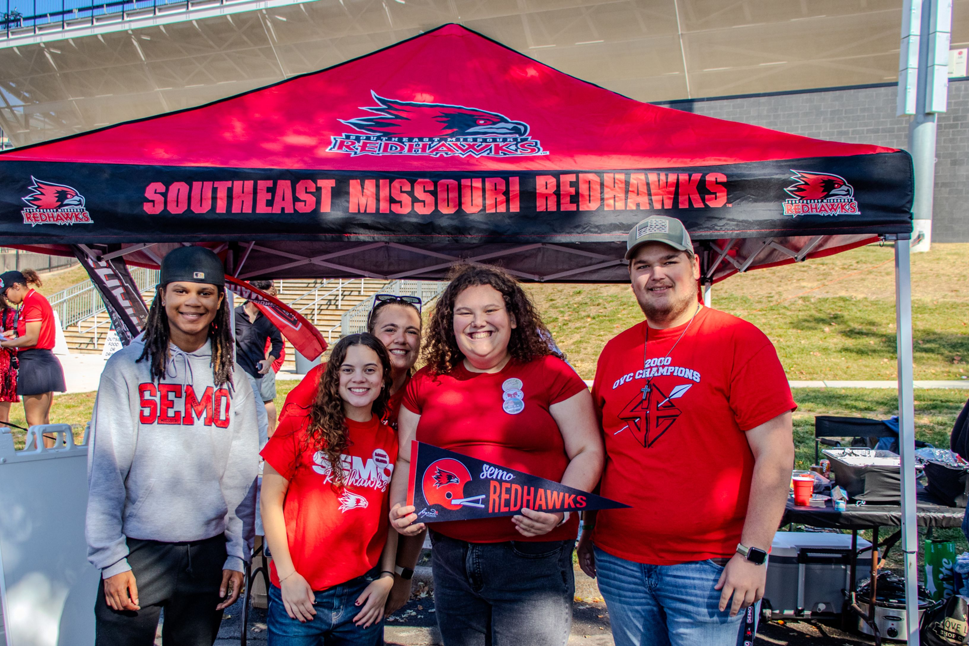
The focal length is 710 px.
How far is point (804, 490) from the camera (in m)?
3.984
